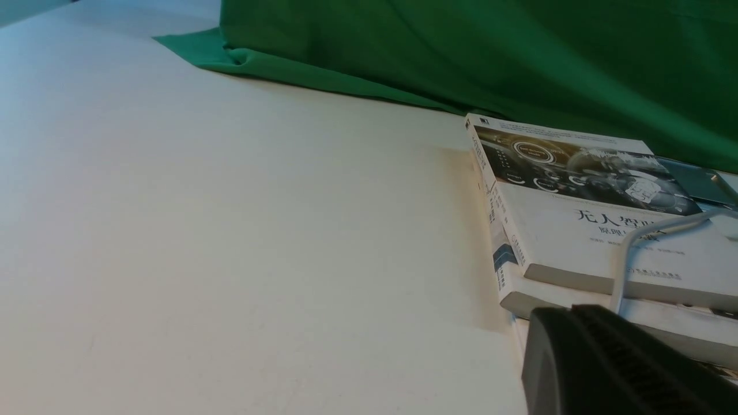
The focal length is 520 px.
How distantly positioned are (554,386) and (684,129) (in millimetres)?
513

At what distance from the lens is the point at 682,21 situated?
18.30 inches

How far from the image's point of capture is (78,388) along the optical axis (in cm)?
22.0

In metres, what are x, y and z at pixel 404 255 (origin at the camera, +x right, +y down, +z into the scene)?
(0.022, 0.027, 0.339)

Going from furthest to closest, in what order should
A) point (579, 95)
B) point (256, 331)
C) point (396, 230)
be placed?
point (579, 95) > point (396, 230) > point (256, 331)

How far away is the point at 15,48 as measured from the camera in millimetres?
516

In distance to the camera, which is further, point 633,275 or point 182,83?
point 182,83

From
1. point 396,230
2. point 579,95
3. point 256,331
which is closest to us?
point 256,331

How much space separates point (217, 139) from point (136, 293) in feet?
0.622

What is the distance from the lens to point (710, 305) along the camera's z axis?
280mm

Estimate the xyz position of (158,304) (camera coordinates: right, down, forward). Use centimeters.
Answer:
(-10.9, 4.6, 26.8)

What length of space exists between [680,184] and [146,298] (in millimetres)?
392

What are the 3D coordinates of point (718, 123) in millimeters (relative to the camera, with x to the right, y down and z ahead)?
(341, -89, 514)

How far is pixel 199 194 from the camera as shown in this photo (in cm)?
35.8

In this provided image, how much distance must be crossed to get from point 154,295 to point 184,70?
345mm

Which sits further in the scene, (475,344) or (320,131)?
(320,131)

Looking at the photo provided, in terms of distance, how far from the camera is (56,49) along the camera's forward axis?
529 mm

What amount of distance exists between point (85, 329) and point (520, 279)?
21.8cm

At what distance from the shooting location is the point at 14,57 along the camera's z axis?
1.631 ft

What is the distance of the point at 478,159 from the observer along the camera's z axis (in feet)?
1.326

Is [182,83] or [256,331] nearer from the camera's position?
[256,331]

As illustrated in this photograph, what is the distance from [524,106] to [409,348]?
0.349m

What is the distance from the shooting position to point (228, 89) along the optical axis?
0.523m
